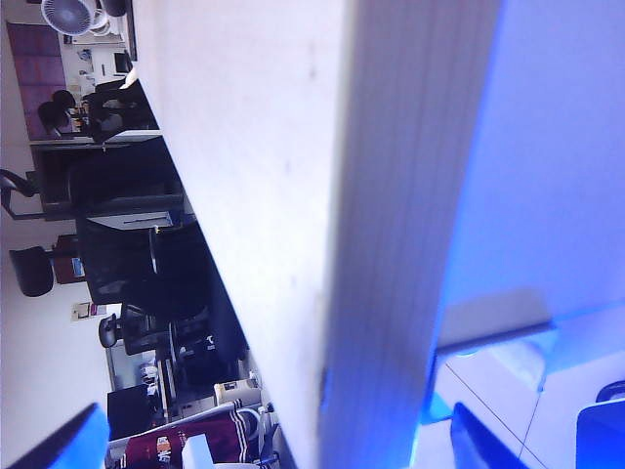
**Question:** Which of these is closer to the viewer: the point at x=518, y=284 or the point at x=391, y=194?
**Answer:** the point at x=391, y=194

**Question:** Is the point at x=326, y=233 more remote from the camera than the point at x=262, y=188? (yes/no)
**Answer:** no

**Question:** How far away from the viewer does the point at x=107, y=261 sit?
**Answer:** 1.796m

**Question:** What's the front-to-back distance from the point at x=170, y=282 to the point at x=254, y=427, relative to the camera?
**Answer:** 1.203m

